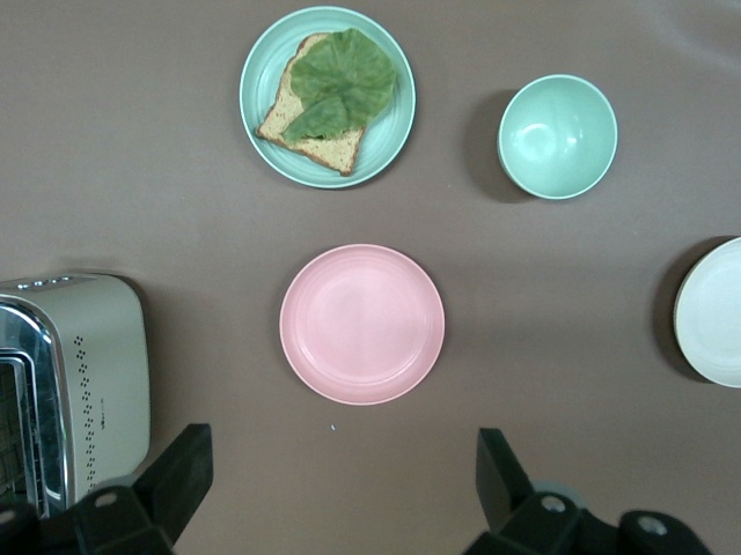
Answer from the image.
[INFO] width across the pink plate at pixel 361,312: 0.20 metres.
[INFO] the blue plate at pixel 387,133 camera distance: 0.53 metres.
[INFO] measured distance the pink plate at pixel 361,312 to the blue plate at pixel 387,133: 0.22 metres.
